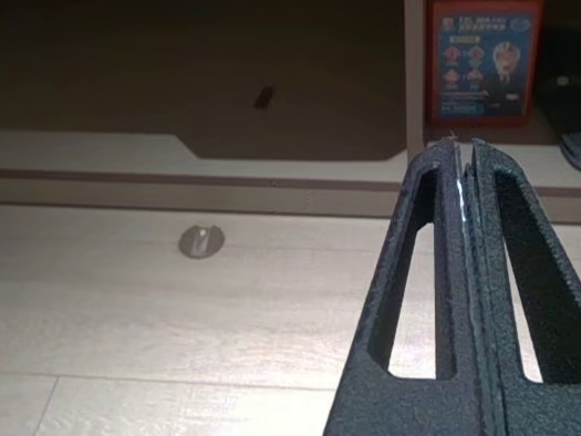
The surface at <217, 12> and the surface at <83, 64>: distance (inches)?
That's roughly 8.7 in.
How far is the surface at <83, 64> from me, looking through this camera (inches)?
Its depth is about 44.8 in.
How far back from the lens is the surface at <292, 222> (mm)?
Looks like 980 mm.
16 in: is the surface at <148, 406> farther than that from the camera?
Yes
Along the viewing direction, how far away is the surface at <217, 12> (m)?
The camera is 1.180 m from the surface at <217, 12>.
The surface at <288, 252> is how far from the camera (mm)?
Close to 948 mm.
